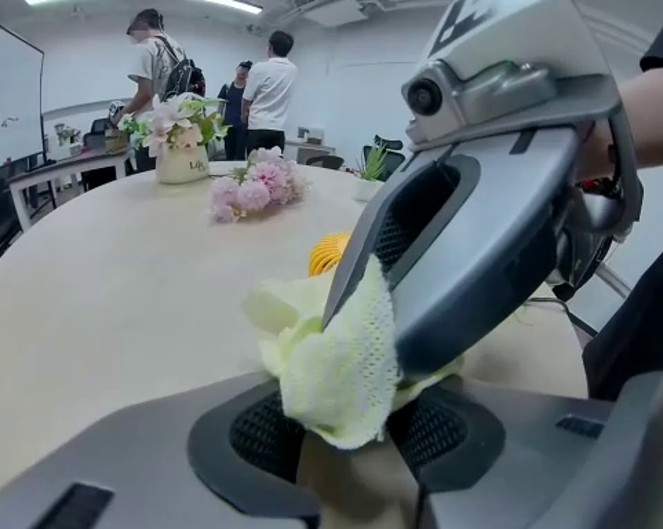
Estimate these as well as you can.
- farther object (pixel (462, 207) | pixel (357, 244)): Pixel (357, 244)
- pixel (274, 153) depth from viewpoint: 314 millimeters
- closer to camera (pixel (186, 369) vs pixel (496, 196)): Pixel (496, 196)
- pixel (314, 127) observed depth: 3512 millimeters
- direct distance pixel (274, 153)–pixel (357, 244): 288 millimeters
